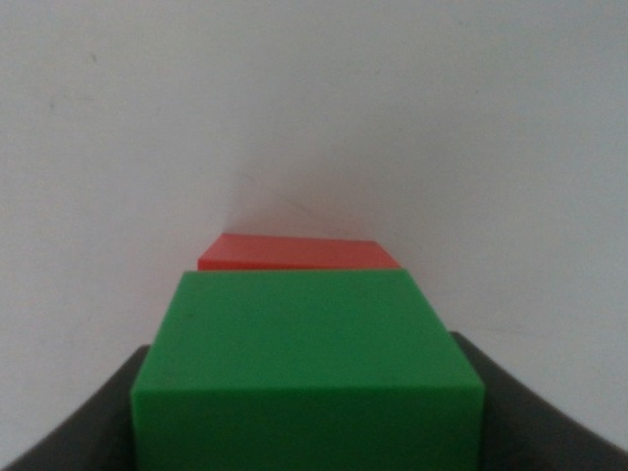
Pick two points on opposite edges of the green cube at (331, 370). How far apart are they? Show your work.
Actual size ≈ 5.2 cm
Edge pixels: (141, 370), (471, 370)
Apparent size = 471 − 141 = 330 px
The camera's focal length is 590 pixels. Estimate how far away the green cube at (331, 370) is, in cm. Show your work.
Depth = focal length × actual size ÷ apparent size = 590 × 5.2 ÷ 330 = 9.3 cm
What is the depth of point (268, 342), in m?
0.098
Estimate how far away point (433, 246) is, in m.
0.188
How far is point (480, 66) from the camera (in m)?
0.181
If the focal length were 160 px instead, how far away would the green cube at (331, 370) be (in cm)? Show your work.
Depth = focal length × actual size ÷ apparent size = 160 × 5.2 ÷ 330 = 2.5 cm
